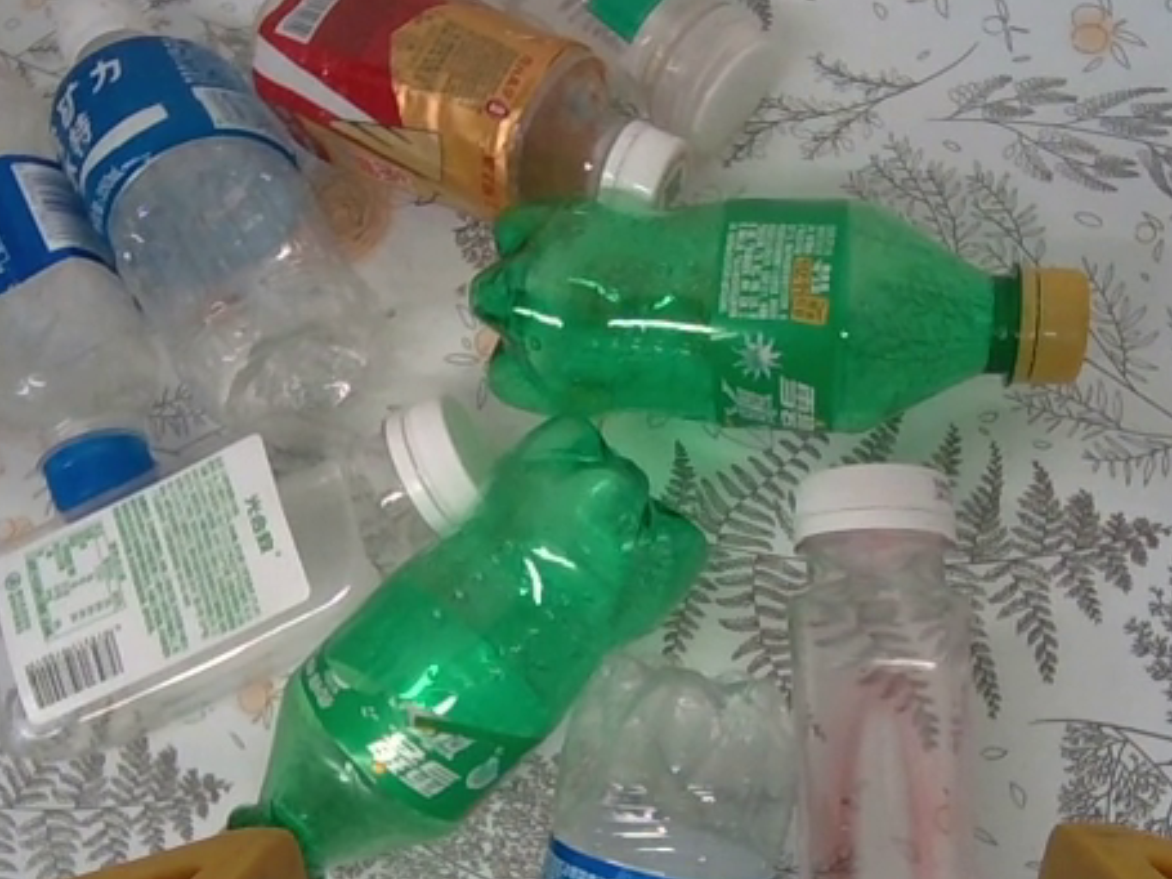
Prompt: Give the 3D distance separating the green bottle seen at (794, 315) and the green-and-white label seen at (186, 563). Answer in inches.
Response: around 7.2 inches

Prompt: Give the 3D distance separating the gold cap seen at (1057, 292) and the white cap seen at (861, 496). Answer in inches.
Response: around 2.9 inches

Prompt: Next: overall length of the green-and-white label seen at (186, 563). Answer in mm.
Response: around 90 millimeters

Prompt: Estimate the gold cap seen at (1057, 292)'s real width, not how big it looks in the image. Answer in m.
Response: around 0.017 meters

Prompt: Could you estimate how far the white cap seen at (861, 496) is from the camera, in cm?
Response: around 24.5 centimeters

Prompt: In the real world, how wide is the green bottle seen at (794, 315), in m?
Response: around 0.056 meters

